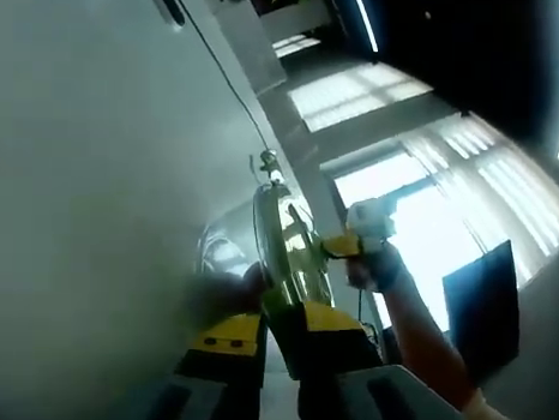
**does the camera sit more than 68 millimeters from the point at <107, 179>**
yes

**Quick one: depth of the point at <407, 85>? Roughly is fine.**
286 centimeters

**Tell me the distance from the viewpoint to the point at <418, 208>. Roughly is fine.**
168 centimeters

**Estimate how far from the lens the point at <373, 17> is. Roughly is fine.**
301 centimeters

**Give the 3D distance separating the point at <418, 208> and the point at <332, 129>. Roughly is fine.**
141 centimeters

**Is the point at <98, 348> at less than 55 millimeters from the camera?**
no

